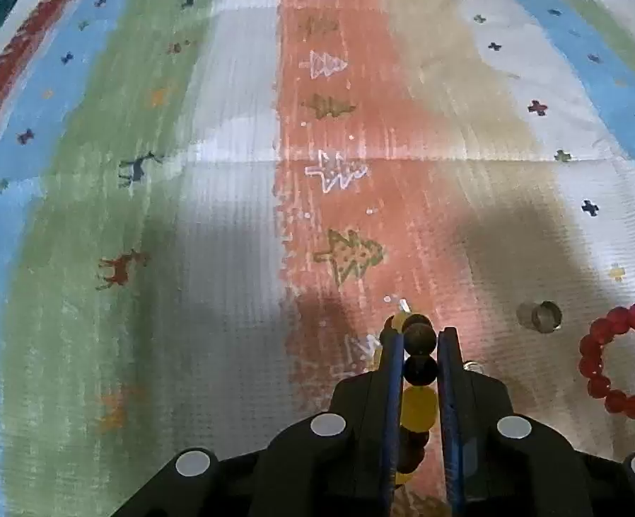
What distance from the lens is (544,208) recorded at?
0.288 m

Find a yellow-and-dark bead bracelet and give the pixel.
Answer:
[417, 394]

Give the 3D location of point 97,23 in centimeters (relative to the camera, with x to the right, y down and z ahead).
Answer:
(-27.3, -25.8, 40.5)

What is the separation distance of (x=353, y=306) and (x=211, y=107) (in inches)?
7.83

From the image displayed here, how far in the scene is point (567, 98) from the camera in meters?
0.362

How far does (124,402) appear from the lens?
0.690 ft

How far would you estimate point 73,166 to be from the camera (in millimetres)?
295

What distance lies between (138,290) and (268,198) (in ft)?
0.338

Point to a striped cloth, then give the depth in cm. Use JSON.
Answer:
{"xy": [200, 196], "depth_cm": 28.3}

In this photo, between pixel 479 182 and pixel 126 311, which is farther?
pixel 479 182

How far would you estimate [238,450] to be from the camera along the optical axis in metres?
0.201

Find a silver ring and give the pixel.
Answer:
(543,316)

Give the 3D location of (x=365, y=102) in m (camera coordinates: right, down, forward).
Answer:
(0.036, -0.128, 0.340)

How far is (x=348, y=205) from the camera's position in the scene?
28.4 centimetres

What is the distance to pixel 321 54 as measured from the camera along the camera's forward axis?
14.72 inches

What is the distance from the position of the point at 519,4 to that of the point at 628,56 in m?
0.172

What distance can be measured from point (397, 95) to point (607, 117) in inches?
8.76

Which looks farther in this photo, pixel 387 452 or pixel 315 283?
pixel 315 283

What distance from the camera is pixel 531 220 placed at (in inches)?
11.12
